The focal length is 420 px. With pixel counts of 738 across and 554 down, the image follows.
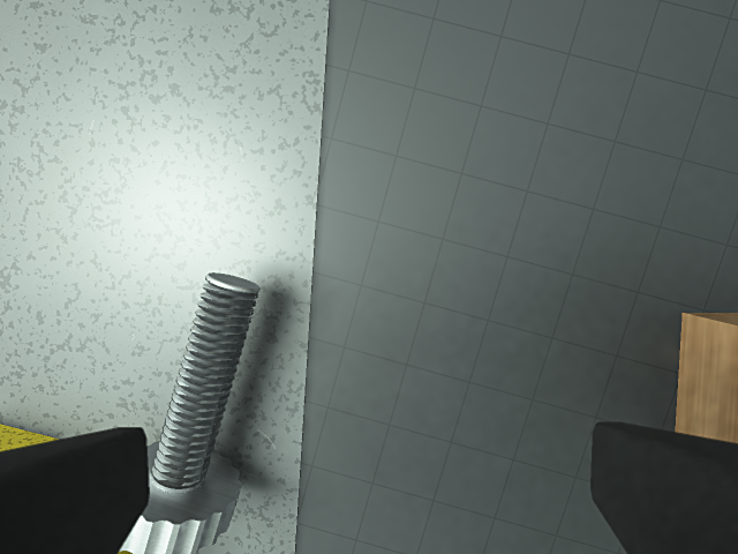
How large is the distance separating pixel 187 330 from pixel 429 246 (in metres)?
0.108

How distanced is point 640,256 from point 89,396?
23.8 centimetres

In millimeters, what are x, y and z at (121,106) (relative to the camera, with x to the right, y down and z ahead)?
(-101, -69, 170)

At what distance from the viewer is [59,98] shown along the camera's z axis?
17.0cm

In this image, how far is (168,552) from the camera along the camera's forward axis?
13.6cm

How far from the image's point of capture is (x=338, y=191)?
0.170 meters

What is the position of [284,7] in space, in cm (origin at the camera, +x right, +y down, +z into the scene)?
(-3.3, -10.6, 16.4)

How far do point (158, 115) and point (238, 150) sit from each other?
35 millimetres

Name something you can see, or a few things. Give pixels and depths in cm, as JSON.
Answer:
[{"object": "bolt", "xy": [193, 429], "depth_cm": 14.6}]

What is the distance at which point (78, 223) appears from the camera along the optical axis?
174mm

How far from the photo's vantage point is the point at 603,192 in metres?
0.166

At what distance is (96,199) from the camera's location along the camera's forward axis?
173mm

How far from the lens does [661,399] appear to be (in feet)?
0.562

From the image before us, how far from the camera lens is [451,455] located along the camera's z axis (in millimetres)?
177

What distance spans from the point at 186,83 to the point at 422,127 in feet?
0.318
